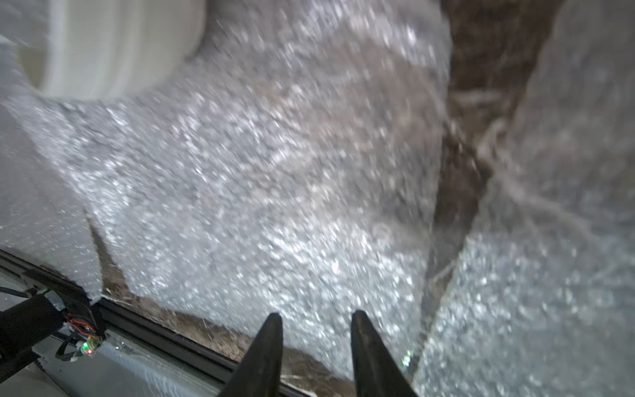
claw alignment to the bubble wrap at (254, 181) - Left 46 millimetres, up 26 millimetres.
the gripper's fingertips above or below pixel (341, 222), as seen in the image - Below.
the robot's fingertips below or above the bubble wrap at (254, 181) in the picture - Below.
